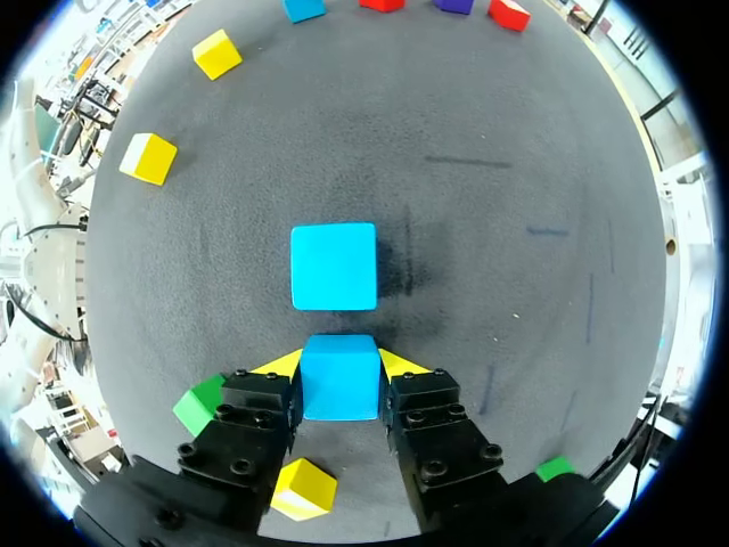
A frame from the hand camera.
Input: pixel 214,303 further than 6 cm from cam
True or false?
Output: true
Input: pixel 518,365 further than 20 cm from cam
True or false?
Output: false
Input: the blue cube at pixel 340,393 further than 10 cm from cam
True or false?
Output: false
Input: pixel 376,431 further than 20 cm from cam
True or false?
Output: false
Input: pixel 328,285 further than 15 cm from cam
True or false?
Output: false
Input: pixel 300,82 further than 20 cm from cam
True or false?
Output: false
